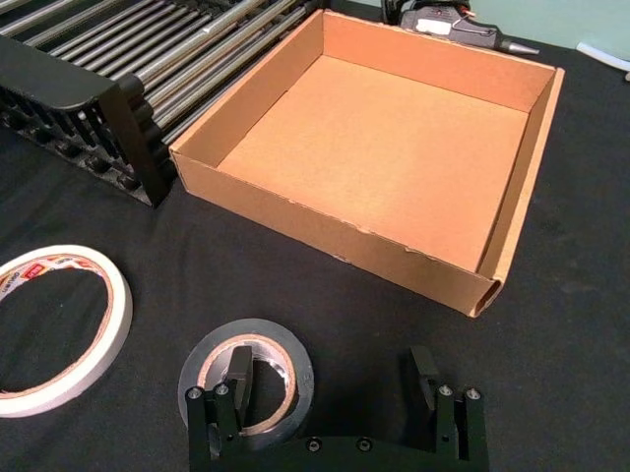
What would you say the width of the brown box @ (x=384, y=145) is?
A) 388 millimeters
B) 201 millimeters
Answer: B) 201 millimeters
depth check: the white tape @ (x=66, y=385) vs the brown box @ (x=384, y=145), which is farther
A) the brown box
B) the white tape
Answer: A) the brown box
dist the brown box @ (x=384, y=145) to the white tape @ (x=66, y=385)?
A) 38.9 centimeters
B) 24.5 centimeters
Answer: B) 24.5 centimeters
